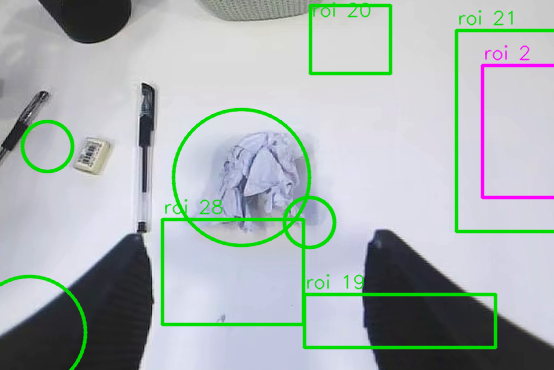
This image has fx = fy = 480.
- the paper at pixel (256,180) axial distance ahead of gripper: 9.4 inches
